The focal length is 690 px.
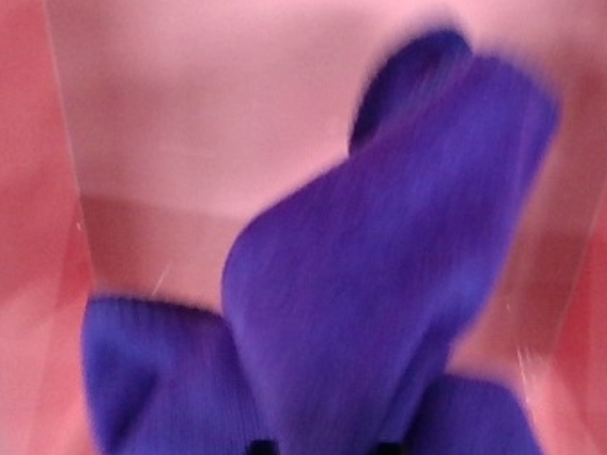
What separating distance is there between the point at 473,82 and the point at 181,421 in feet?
0.390

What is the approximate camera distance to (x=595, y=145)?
262 millimetres

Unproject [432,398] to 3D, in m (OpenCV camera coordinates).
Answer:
(0.034, 0.045, 0.180)

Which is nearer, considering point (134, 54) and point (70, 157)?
point (134, 54)

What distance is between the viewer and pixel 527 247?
0.292 metres

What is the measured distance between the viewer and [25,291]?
27.7 centimetres

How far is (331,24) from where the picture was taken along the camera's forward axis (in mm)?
250

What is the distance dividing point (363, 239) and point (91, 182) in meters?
0.173

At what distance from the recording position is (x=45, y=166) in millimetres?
278

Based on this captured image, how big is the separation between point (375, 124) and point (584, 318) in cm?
14.0

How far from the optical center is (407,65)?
21.9cm

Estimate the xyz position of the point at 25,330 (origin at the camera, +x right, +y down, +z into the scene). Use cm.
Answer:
(-10.7, 4.0, 28.1)

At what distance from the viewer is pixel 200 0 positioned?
0.252 metres

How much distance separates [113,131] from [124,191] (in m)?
0.029

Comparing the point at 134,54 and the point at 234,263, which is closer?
the point at 234,263

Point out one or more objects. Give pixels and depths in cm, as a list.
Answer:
- cloth [377, 293]: 16.0 cm

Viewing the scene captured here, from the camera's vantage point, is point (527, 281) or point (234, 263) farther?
point (527, 281)

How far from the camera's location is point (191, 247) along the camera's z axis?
0.315 metres
